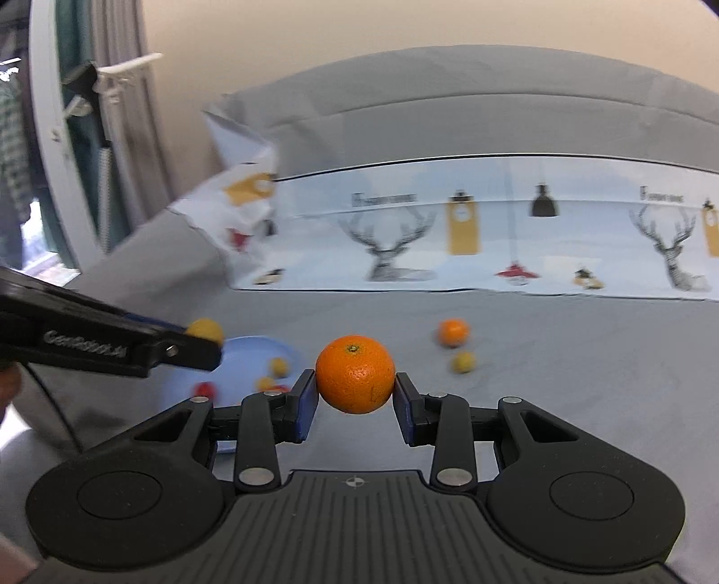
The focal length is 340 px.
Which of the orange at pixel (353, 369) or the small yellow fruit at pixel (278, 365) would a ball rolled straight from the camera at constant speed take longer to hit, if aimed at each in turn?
the small yellow fruit
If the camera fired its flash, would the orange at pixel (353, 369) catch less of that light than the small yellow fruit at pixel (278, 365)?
no
